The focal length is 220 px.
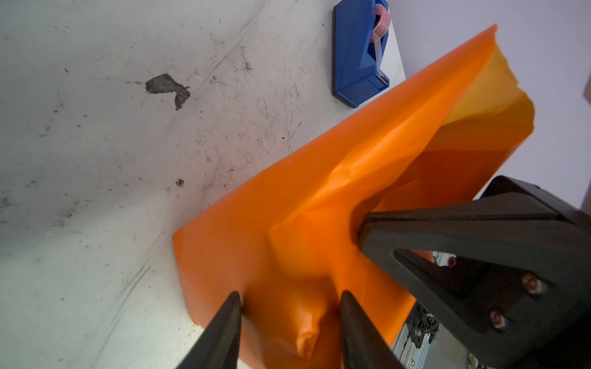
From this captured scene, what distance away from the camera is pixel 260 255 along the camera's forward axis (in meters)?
0.088

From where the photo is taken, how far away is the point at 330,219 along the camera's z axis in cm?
9.6

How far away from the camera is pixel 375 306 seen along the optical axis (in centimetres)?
11.3

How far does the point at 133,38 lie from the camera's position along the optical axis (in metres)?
0.163

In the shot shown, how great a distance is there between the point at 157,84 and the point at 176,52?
0.114 ft

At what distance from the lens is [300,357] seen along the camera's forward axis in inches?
3.26

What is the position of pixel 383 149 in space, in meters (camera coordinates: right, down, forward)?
(0.035, -0.013, 0.086)

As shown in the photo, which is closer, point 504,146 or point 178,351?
point 504,146

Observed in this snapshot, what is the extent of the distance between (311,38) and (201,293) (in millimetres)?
324

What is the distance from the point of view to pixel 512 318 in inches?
3.61

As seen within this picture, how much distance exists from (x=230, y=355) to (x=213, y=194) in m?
0.135

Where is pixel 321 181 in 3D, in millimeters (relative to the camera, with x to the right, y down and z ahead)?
(10, -1, 83)

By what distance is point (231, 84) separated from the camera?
0.217m

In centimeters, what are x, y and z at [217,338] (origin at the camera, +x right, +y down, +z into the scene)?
(-2.5, 4.6, 7.0)

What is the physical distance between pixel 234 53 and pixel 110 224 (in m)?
0.182

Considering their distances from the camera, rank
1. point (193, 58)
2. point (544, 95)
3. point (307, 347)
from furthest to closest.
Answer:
point (544, 95) > point (193, 58) > point (307, 347)

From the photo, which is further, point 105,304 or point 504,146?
point 105,304

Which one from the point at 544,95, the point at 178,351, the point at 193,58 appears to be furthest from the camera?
the point at 544,95

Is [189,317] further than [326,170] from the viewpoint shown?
Yes

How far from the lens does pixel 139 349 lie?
15.0 cm

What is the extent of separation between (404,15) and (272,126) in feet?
1.806

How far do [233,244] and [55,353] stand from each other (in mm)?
130

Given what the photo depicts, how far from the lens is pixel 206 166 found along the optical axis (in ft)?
0.631
